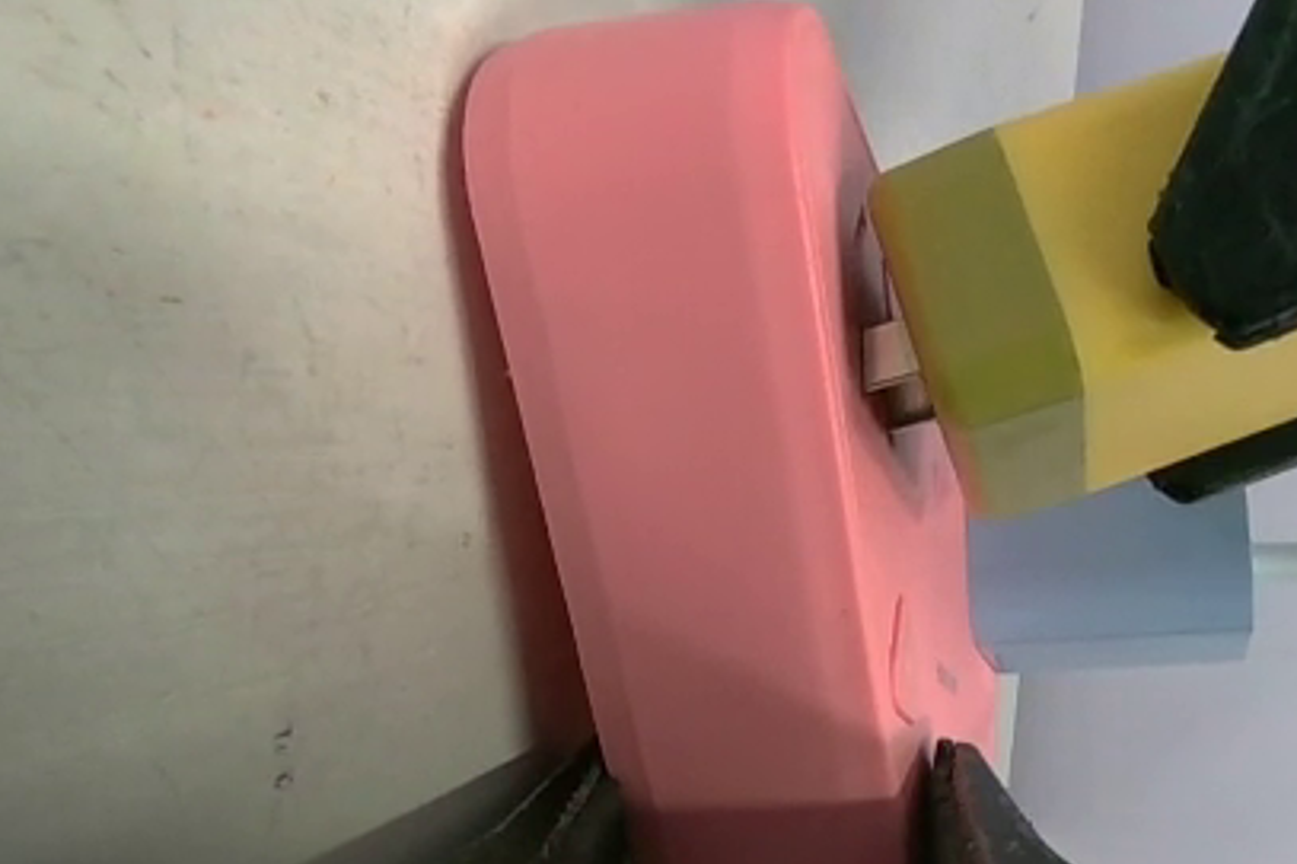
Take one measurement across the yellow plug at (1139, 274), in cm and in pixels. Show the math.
Physical size ≈ 3.8 cm
Endpoints: (1075, 100), (1205, 450)
Size in pixels = √((1205 - 1075)² + (450 - 100)²) = 373 px
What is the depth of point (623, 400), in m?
0.112
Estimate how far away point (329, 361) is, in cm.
9.8
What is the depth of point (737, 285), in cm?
10.8
